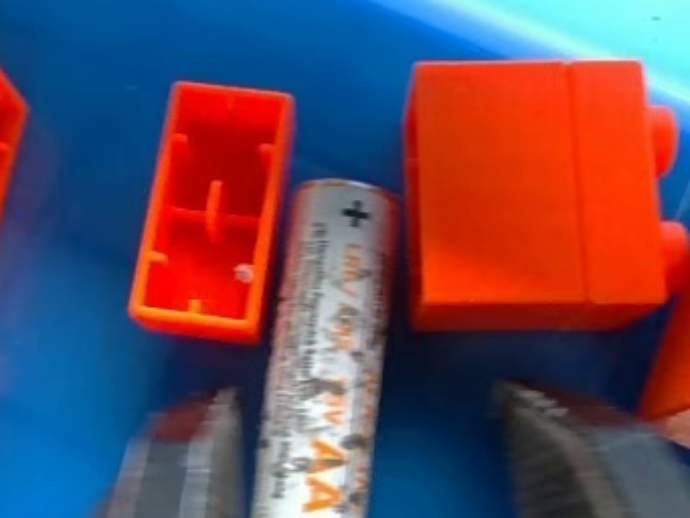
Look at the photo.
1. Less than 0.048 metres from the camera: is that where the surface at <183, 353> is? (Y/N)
N.
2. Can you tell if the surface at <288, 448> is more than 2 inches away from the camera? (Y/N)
Y.
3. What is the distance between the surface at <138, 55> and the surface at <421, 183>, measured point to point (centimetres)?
5 centimetres.
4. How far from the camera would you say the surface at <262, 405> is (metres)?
0.11 metres.
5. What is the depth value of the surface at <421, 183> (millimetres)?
101 millimetres.
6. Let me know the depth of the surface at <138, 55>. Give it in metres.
0.12 metres.
